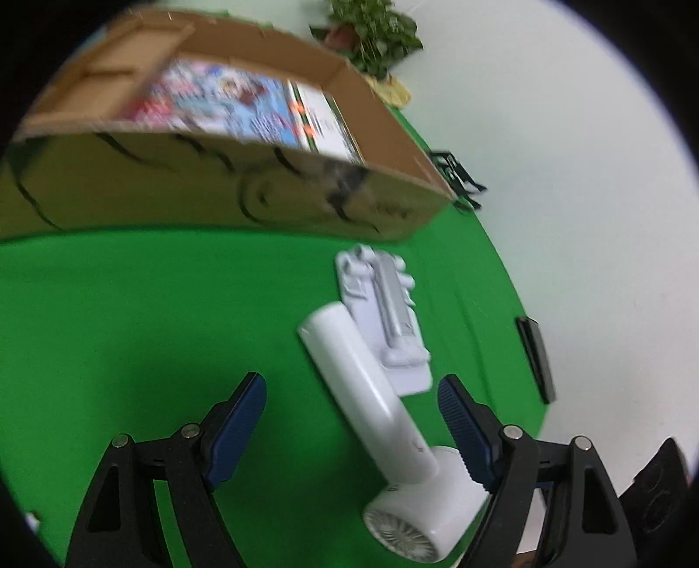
- the spot at pixel (260,327) distance from lens: 15.1 centimetres.
- measured distance the spot at pixel (544,321) to the spot at pixel (364,155): 48.3 centimetres.
- range to the spot at pixel (321,247): 20.9 centimetres.
- direct distance the spot at pixel (176,233)–the spot at pixel (521,289): 60.8 centimetres.
- distance between the spot at pixel (321,247) and the spot at pixel (260,327): 8.7 centimetres.
- the spot at pixel (521,289) to the spot at pixel (176,233) depth separation: 37.5 centimetres.
